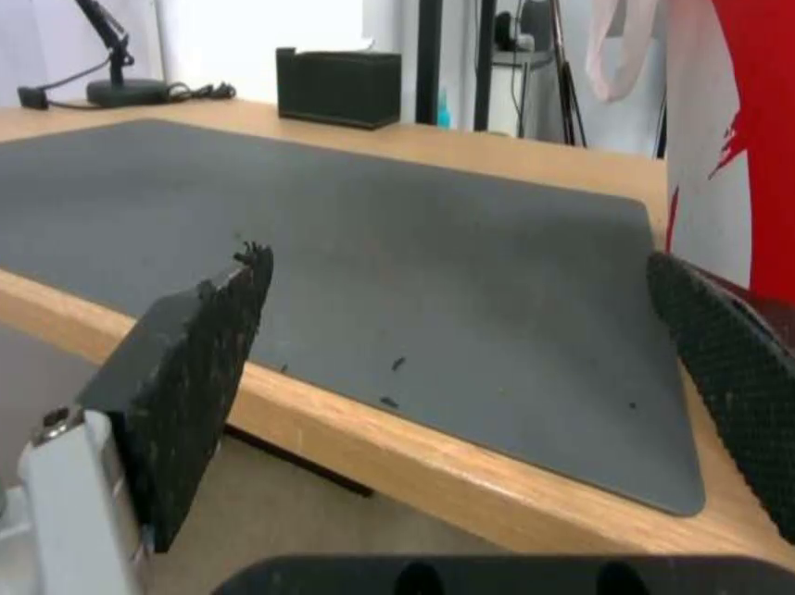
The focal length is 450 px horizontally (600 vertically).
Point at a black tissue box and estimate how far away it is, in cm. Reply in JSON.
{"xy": [337, 88], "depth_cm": 80.1}
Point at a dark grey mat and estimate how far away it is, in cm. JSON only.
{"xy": [350, 252], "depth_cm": 39.5}
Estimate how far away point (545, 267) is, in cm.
38.4
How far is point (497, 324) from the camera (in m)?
0.31
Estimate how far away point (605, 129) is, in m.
3.04
